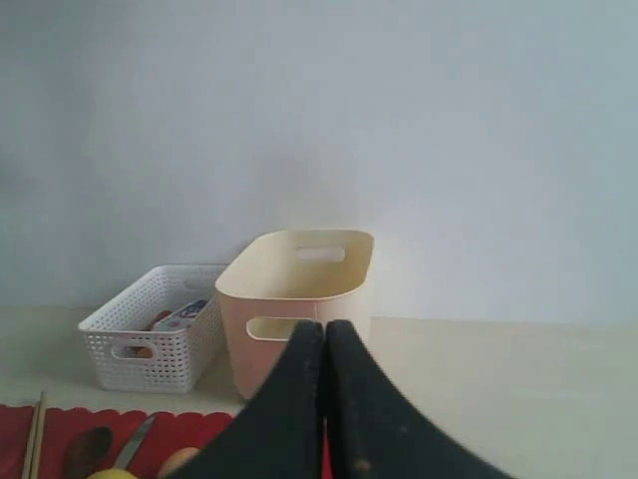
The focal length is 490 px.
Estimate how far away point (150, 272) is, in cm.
76.9
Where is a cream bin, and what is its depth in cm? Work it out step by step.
Pixel: (295, 299)
Opposite edges: (224, 322), (366, 295)
Span in pixels = √((366 - 224)² + (322 - 295)²) = 145 px
True span ≈ 16.3 cm
Depth = focal length · true span / span in pixels = 490 · 16.3 / 145 = 55.1 cm
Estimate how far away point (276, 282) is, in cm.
74.9
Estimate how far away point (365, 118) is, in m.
0.68
